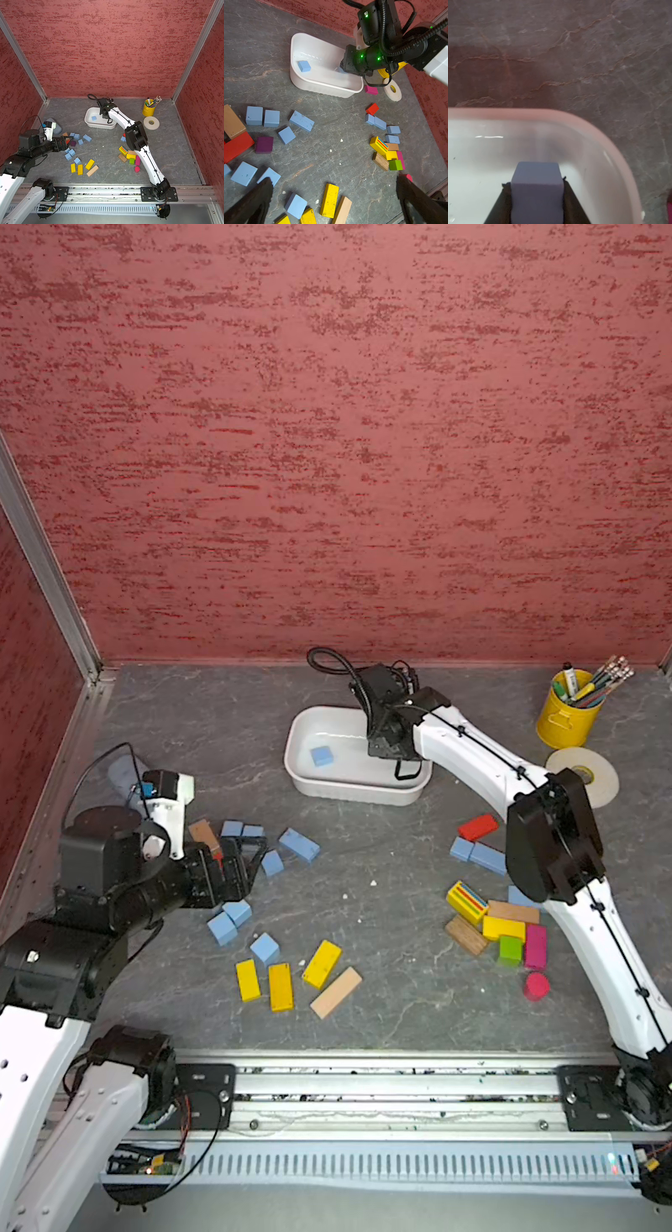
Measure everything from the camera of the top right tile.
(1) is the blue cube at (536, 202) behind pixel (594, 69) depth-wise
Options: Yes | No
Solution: No
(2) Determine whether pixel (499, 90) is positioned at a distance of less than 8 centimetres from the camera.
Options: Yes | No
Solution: No
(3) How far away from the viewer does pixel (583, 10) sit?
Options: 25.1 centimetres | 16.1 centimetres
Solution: 16.1 centimetres
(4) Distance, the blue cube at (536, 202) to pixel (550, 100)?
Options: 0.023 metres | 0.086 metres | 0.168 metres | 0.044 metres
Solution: 0.086 metres
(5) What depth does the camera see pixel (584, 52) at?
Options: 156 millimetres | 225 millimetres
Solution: 156 millimetres
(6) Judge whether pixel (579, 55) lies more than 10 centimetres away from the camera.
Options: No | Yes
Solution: Yes
